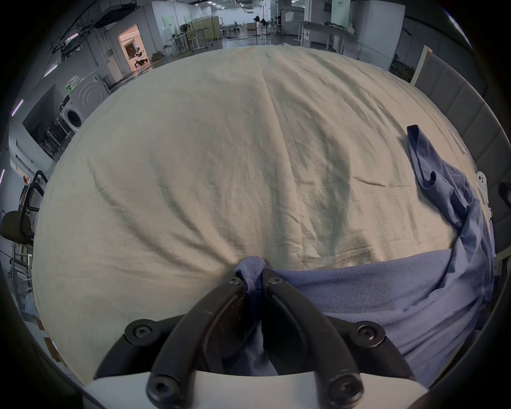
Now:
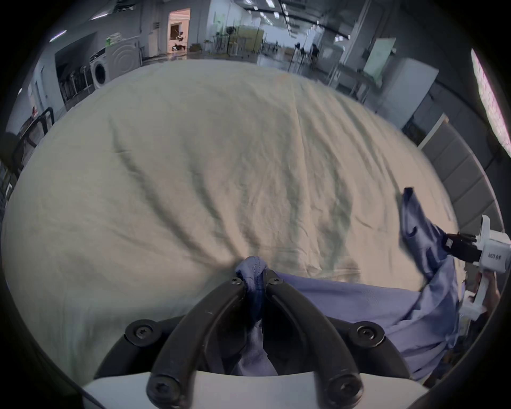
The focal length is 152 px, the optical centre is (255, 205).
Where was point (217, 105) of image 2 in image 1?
[178, 106]
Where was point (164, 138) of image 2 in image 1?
[134, 162]
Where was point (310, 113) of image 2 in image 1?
[279, 77]
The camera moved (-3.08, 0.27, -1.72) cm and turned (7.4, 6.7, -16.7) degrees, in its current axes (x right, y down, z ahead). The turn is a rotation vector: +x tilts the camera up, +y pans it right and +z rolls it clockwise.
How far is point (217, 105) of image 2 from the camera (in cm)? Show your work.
Match in image 1: (178, 106)
Lens distortion: too large to triangulate
Depth by eye ~ 19.3 cm
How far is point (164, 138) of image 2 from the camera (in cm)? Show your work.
Match in image 1: (134, 162)
Lens distortion: too large to triangulate
Depth by eye ~ 13.9 cm
